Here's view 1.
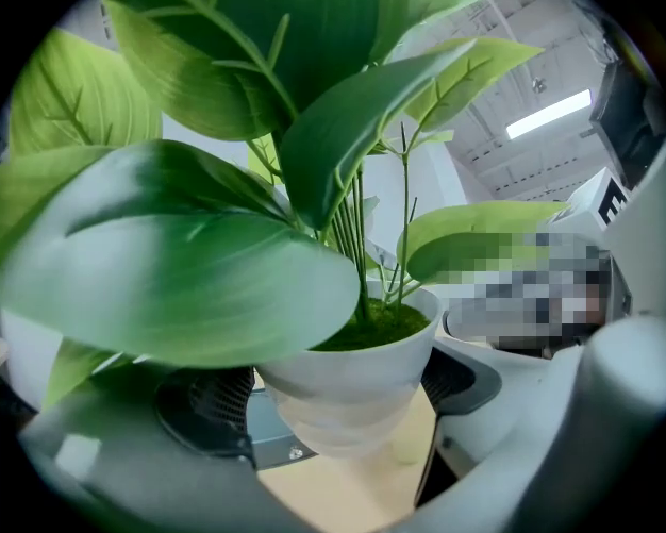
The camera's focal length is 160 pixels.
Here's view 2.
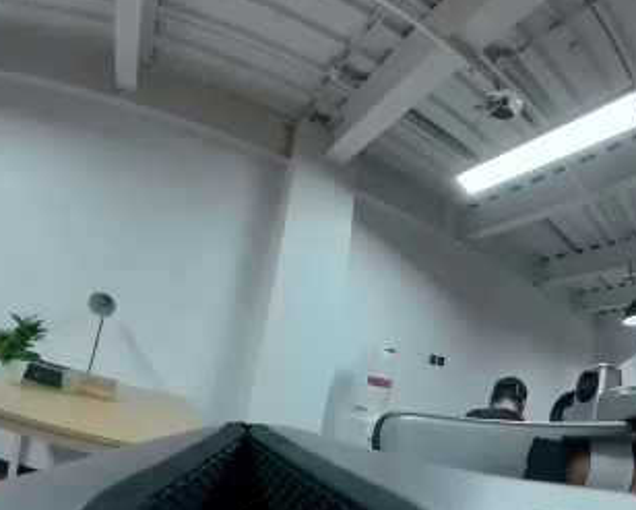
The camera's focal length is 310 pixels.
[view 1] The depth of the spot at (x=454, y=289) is 101.9 centimetres.
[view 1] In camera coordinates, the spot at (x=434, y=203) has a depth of 108.8 centimetres.
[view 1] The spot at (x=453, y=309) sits 101.1 centimetres from the camera.
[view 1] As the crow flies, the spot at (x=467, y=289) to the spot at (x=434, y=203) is 72.7 centimetres.
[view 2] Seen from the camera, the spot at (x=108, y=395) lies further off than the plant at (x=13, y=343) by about 25.2 centimetres.
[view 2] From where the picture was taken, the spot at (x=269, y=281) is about 195.7 centimetres away.
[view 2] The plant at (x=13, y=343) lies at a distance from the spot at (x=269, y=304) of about 136.3 centimetres.
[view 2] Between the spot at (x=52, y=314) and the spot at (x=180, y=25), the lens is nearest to the spot at (x=52, y=314).
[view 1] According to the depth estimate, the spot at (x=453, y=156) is 159.2 centimetres from the camera.
